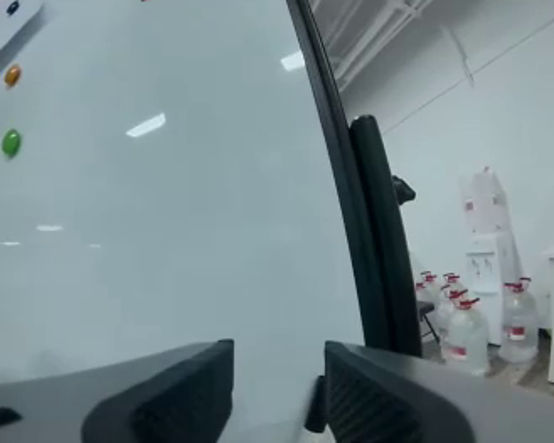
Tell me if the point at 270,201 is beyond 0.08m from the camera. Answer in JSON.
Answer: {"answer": true}
